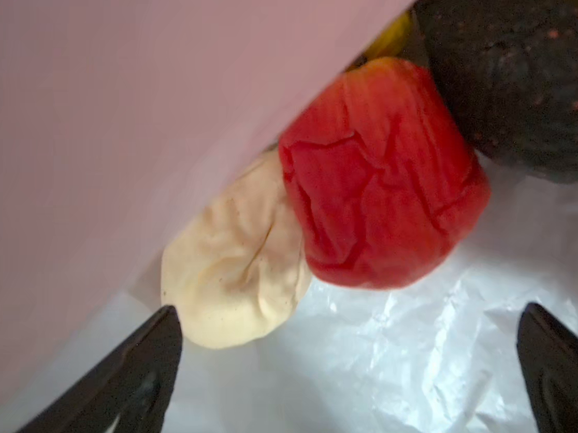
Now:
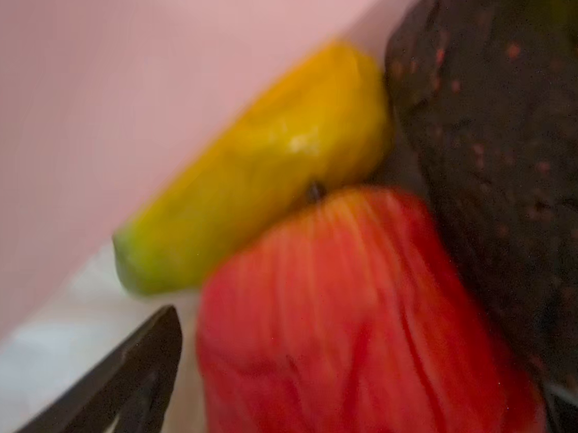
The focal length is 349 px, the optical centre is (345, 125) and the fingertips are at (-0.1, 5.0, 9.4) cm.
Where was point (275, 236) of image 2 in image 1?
[341, 79]
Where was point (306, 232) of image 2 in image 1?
[358, 76]
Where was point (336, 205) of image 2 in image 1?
[375, 63]
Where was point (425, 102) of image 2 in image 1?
[433, 0]
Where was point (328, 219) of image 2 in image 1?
[370, 69]
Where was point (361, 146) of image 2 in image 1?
[391, 38]
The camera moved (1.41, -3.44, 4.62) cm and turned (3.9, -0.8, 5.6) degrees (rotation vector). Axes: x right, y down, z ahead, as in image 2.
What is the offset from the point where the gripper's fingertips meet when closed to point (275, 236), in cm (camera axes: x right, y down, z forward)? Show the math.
Same point in image 1: (341, 79)
Lens distortion: small, but non-square pixels can throw off triangulation
Depth by eye ≈ 7.7 cm
Right of the camera ≈ -1.5 cm
Down from the camera ≈ 2.3 cm
Offset = (right, down, depth) - fingertips = (-1.5, 2.3, 7.7) - (-0.1, 5.0, 9.4) = (-1.4, -2.7, -1.7) cm
Between the fingers? no
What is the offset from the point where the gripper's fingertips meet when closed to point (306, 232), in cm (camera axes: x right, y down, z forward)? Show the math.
Same point in image 1: (358, 76)
Lens distortion: small, but non-square pixels can throw off triangulation
Depth by eye ≈ 7.5 cm
Right of the camera ≈ -0.8 cm
Down from the camera ≈ 2.1 cm
Offset = (right, down, depth) - fingertips = (-0.8, 2.1, 7.5) - (-0.1, 5.0, 9.4) = (-0.7, -2.9, -1.9) cm
Between the fingers? no
